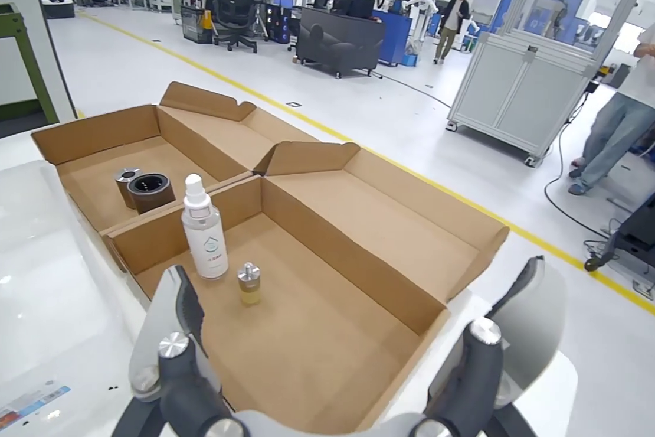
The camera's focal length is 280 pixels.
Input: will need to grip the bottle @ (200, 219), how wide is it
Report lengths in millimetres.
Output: approx. 40 millimeters
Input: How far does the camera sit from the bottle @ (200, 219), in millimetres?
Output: approx. 298 millimeters
